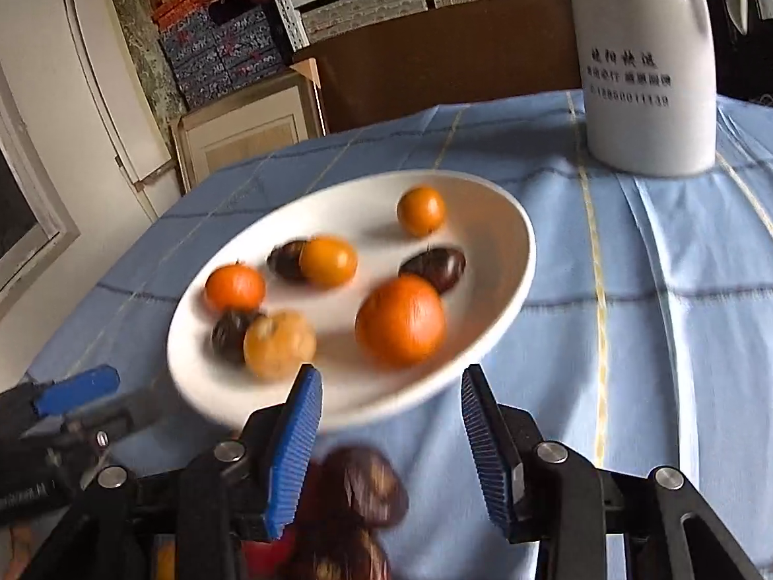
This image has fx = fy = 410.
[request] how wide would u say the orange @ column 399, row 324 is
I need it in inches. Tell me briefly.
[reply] Width-wise, the orange @ column 399, row 324 comes in at 1.8 in.
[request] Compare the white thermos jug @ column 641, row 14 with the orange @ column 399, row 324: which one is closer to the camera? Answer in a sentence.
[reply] For the white thermos jug @ column 641, row 14 versus the orange @ column 399, row 324, closer to the camera is the orange.
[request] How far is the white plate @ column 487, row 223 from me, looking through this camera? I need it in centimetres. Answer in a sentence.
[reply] In camera coordinates, the white plate @ column 487, row 223 has a depth of 28.1 cm.
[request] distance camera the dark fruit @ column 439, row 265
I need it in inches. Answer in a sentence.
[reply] The distance from the camera to the dark fruit @ column 439, row 265 is 9.5 in.
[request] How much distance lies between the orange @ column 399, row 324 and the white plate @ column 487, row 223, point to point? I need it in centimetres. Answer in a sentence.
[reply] The direct distance between the orange @ column 399, row 324 and the white plate @ column 487, row 223 works out to 12.4 cm.
